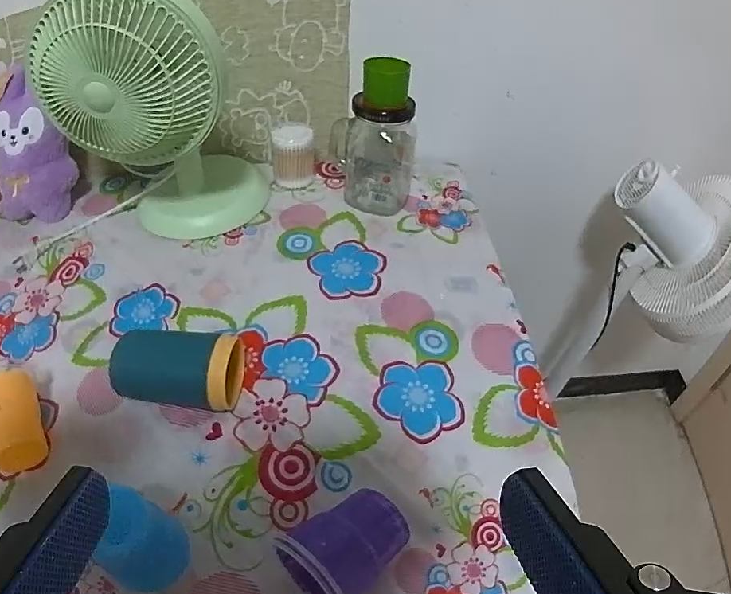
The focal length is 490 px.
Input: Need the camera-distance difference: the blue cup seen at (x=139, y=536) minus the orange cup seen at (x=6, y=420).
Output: -2.7 in
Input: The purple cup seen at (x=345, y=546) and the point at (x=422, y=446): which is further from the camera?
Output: the point at (x=422, y=446)
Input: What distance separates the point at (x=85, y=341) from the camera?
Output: 17.5 in
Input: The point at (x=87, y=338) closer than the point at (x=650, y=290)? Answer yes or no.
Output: yes
